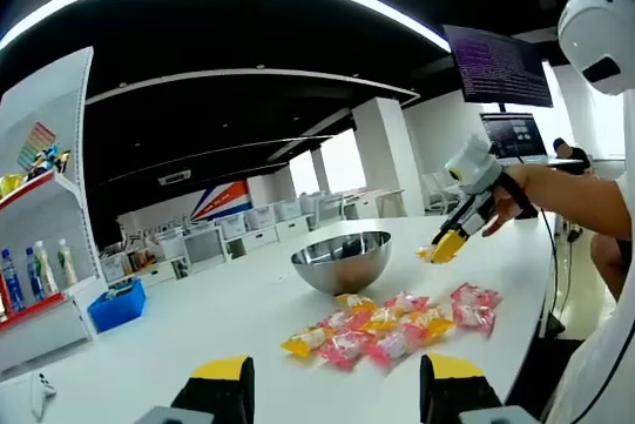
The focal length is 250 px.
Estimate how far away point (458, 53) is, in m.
0.68
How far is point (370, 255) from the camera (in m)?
0.40
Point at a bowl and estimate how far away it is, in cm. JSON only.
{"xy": [340, 264], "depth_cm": 38.9}
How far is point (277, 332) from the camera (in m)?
0.38
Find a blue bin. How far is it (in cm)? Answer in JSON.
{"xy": [129, 301], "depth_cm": 55.3}
